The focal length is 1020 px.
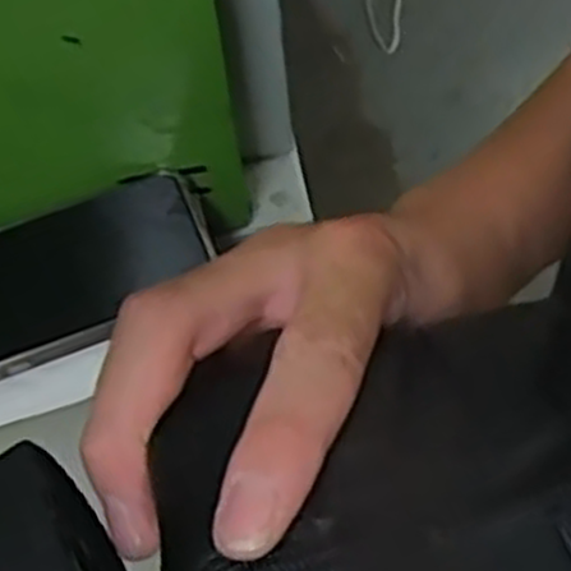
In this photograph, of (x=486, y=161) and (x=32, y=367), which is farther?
(x=32, y=367)

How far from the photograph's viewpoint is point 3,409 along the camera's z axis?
426 millimetres

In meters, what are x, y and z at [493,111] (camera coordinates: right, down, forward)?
(0.335, -0.280, 1.619)

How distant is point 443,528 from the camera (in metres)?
0.22

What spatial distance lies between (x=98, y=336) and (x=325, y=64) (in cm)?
125.7

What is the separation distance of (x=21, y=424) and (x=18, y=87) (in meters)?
0.14

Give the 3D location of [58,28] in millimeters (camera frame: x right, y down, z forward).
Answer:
(-92, -104, 409)

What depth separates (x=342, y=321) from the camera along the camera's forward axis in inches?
9.89

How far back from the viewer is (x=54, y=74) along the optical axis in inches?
16.89

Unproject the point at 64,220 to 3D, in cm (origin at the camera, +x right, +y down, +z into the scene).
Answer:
(-10.4, -3.1, 47.9)

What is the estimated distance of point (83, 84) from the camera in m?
0.44

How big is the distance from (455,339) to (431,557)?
7.7 centimetres

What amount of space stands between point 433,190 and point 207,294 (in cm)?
13.0

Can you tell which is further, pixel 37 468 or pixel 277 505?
pixel 37 468

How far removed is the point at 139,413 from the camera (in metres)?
0.25

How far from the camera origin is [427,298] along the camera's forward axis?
0.957 feet

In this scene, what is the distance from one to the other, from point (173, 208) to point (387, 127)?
3.447 feet

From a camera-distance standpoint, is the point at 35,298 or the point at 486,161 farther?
the point at 35,298

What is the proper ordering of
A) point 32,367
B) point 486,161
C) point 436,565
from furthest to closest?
point 32,367 > point 486,161 > point 436,565

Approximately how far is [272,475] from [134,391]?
0.165ft

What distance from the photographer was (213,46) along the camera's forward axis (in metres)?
0.44

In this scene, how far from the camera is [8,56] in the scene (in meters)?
0.42

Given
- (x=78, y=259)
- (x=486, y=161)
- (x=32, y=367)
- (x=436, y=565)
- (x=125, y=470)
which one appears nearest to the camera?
(x=436, y=565)
